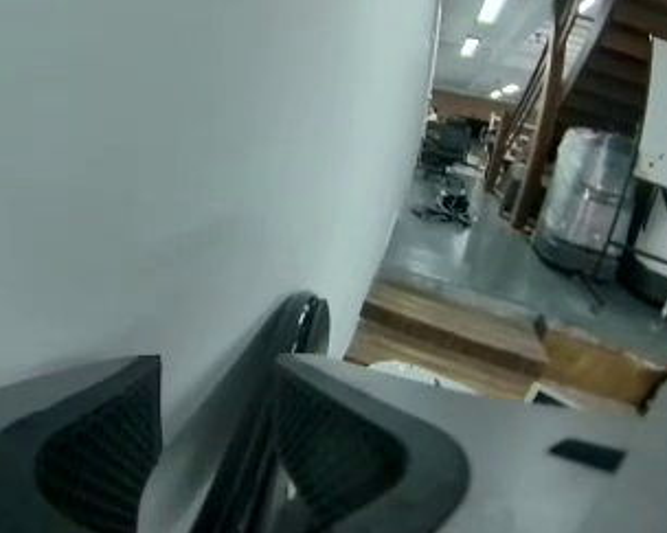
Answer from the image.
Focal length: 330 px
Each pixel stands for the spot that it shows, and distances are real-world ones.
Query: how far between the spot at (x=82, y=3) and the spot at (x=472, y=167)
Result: 697 cm.
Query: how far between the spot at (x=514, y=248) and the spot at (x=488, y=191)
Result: 252 cm.
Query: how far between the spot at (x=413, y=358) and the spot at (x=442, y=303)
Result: 46 cm.
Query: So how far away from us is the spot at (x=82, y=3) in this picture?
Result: 5 cm.
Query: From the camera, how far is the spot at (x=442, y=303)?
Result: 205 cm.
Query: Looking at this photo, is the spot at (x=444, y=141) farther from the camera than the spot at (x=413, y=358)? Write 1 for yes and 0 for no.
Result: 1
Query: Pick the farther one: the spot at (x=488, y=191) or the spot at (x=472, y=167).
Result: The spot at (x=472, y=167).
